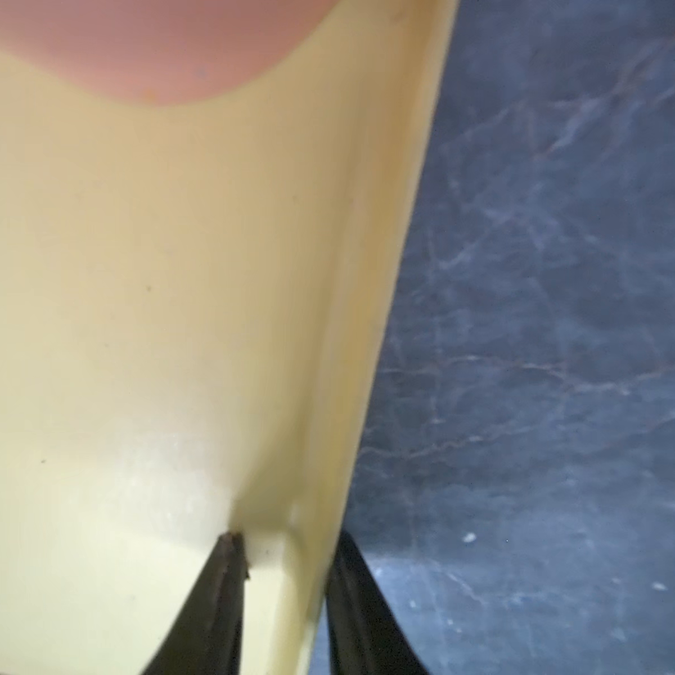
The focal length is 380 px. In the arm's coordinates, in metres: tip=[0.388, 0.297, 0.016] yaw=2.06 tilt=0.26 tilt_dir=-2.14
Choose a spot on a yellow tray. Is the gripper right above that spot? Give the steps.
Yellow tray: pixel (75, 291)
Going straight down, the gripper lands at: (279, 545)
Error right in the picture ~ -0.041 m
Error up in the picture ~ 0.061 m
Picture right, in the arm's axes = (cos(yaw), sin(yaw)) = (cos(2.06), sin(2.06)) = (-0.470, 0.883)
Picture up, in the arm's axes = (-sin(yaw), cos(yaw)) = (-0.883, -0.470)
Move = error right * picture right + error up * picture up = -0.041 * (-0.470, 0.883) + 0.061 * (-0.883, -0.470) = (-0.035, -0.065) m
Goal = tip + move = (0.388, 0.297) + (-0.035, -0.065) = (0.353, 0.232) m
Distance to move = sqrt((-0.035)**2 + (-0.065)**2) = 0.074 m
Lined up (within 0.02 m)? 0.074 >= 0.02, so no
